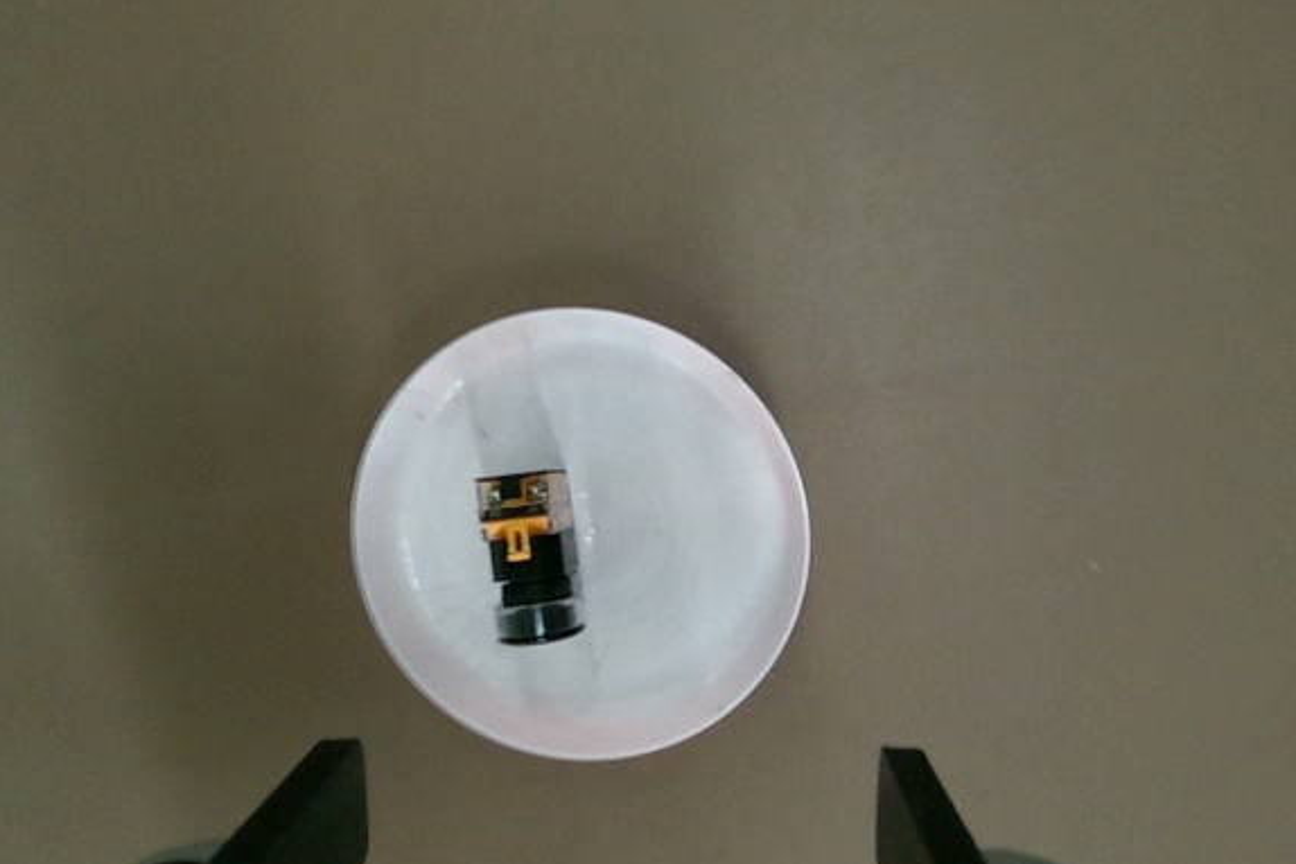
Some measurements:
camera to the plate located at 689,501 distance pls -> around 36.1 centimeters
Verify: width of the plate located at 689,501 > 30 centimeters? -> no
